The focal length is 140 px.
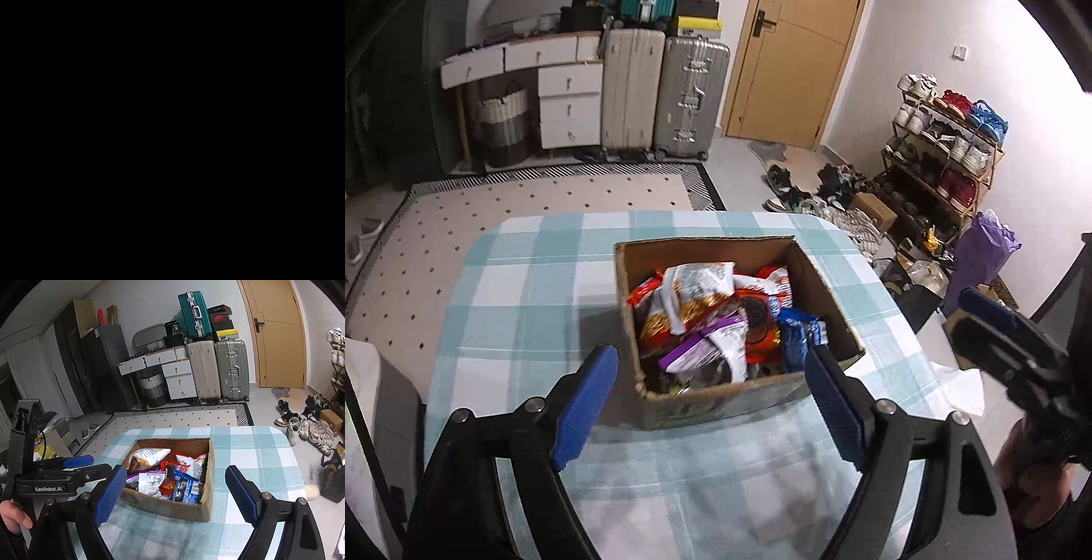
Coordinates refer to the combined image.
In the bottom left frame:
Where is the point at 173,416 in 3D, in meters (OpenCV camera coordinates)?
(0.019, -0.043, 1.618)

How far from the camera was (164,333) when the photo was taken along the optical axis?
1718mm

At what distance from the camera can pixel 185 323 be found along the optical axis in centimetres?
130.8

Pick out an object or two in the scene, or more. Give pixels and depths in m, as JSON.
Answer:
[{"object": "blue pack", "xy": [185, 488], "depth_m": 0.218}, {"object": "noodle bag", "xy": [146, 454], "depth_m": 0.272}, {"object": "box", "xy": [201, 509], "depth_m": 0.180}]

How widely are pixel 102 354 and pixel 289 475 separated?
2.206 m

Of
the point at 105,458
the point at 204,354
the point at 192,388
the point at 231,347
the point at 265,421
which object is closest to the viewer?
the point at 105,458

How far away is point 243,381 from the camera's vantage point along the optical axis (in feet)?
4.603

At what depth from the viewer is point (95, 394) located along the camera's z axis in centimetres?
219.8

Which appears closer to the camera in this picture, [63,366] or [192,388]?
[192,388]

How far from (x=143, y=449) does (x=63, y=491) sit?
0.189 metres

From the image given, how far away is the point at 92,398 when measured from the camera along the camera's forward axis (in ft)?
7.445

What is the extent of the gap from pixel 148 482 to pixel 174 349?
1570 mm

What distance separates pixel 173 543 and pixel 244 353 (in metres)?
1.608

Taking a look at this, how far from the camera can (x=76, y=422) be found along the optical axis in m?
2.494

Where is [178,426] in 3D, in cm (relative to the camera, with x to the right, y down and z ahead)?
(5.5, 6.8, 141.0)

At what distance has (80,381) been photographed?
2137mm

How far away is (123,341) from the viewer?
75.90 inches

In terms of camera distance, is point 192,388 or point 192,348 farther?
point 192,388
